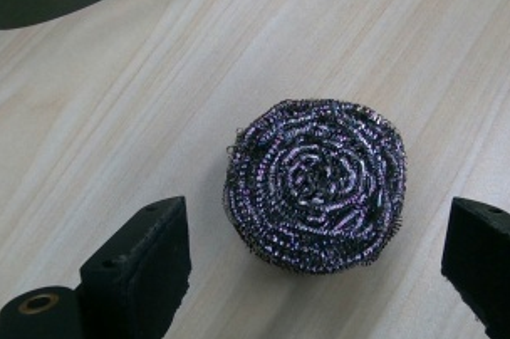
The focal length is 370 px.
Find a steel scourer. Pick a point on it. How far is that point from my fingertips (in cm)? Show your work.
Where the fingertips would meet: at (316, 220), depth ~ 11.4 cm
Steel scourer: at (316, 185), depth ~ 10.5 cm
Ahead = object depth - fingertip depth = 10.5 - 11.4 = -0.9 cm
Right of the fingertips ~ -0.1 cm
Down from the fingertips ~ -1.1 cm
Total distance = sqrt(ahead**2 + right**2 + down**2) = sqrt((-0.9)**2 + (-0.1)**2 + (-1.1)**2) = 1.4 cm
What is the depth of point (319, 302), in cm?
13.6
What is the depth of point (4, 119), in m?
0.15
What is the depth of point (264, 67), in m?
0.16
